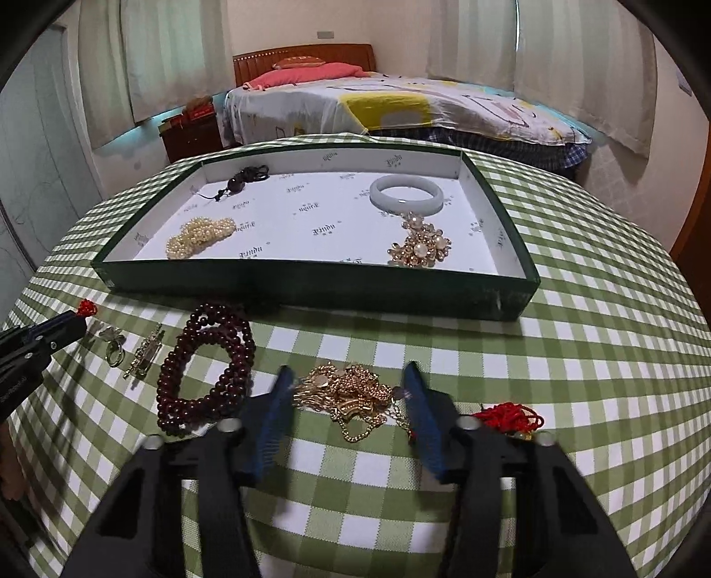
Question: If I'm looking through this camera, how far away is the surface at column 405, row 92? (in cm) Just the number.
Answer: 46.7

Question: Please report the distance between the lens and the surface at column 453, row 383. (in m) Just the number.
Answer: 0.122

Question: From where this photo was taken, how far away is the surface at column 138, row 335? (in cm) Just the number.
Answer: 15.0

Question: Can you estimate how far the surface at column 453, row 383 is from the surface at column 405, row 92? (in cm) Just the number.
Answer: 62.6

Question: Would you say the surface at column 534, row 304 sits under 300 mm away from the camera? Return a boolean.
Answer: true

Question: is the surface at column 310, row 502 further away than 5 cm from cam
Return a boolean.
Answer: true

